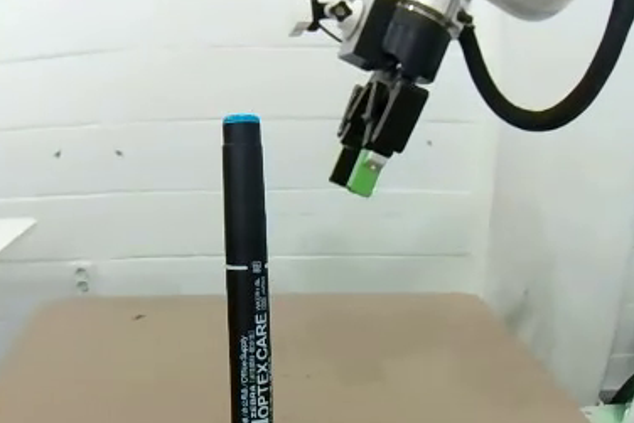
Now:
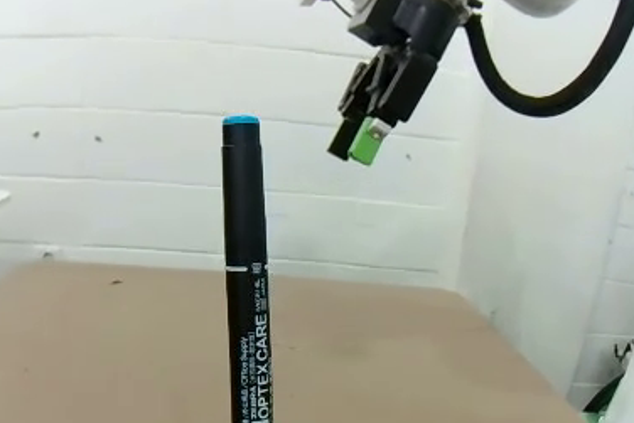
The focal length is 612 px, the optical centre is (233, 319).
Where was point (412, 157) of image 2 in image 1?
[433, 144]
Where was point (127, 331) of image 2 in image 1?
[149, 372]
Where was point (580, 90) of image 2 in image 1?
[580, 100]
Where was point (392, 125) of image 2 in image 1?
[387, 156]
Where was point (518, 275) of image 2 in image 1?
[548, 254]
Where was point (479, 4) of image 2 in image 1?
[469, 17]
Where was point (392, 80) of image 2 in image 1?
[384, 109]
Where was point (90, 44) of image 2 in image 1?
[100, 60]
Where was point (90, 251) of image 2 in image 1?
[121, 264]
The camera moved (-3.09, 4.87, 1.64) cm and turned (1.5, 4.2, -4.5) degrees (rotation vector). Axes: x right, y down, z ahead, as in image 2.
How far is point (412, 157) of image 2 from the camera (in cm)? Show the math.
Match in image 1: (433, 144)
Lens distortion: too large to triangulate
Estimated depth ~ 163.7 cm
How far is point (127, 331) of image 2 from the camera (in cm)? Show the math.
Match in image 1: (149, 372)
Lens distortion: small
With the camera's turn undone = (149, 372) rotated by (-1.5, -4.2, 4.5) degrees = (98, 380)
Disparity in y = 380 - 331 = 49 px
Pixels from centre = 380 - 319 = 61 px
Depth = (focal length * move down - pixels from centre * move ahead) / disparity = (612 * 4.87 - 61 * 1.64) / 49 = (2980.44 - 100.04) / 49 = 2880.4 / 49 = 58.8 cm
